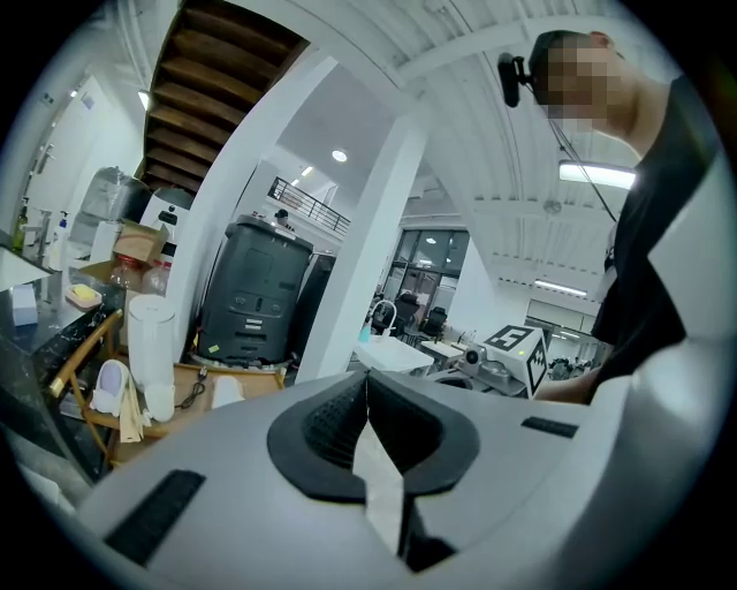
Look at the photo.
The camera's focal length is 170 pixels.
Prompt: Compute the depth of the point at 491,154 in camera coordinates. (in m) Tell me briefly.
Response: I'd say 1.3 meters.

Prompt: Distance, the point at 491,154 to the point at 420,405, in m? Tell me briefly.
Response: roughly 2.3 meters

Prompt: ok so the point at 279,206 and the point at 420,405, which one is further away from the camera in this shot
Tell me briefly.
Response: The point at 279,206 is further away.

